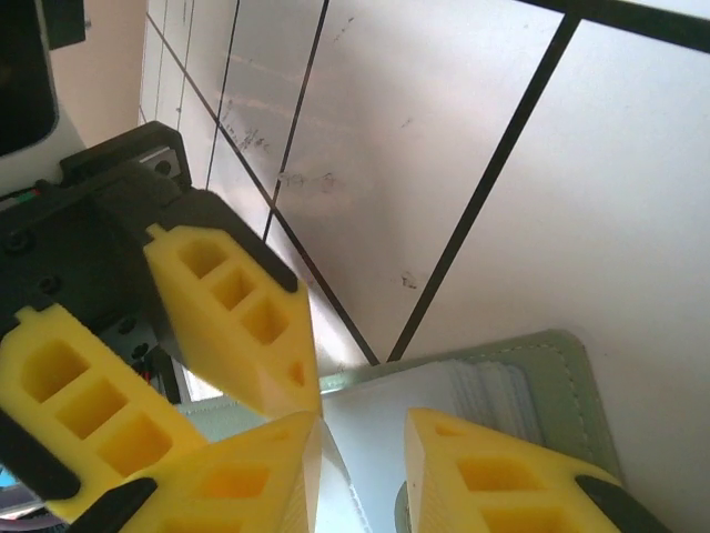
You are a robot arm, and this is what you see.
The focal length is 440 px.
Operator: Report the depth value at the spot at pixel (149, 389). A rough figure will do. Reply in plain English.
Robot: I'd estimate 9 cm.
Operator: How do the card holder seen at (555, 366) and the white card seen at (444, 393) compare, which is closer to the camera? Reply in plain English.
Robot: The card holder is closest.
Operator: From this vantage point, how far off is the spot at pixel (59, 244)? A rough figure will do. Reply in plain English.
Robot: It's about 11 cm away.
Operator: Distance between the card holder seen at (555, 366) and the spot at pixel (84, 373) please
A rough figure will do. Reply in plain English.
Robot: It comes to 9 cm.
Operator: Guess how far the spot at pixel (432, 369) is from the lens. A rough figure will do. Reply in plain English.
Robot: Close to 11 cm.
Operator: How far away does the spot at pixel (444, 345) sit from the point where this was shot? A rough figure will do. Reply in plain English.
Robot: The spot at pixel (444, 345) sits about 11 cm away.
Operator: I wonder if the spot at pixel (83, 261) is further away from the camera than the spot at pixel (607, 348).
Robot: Yes
Operator: How far away from the viewer does the spot at pixel (84, 373) sit? A rough figure will do. Reply in plain English.
Robot: The camera is 9 cm from the spot at pixel (84, 373).
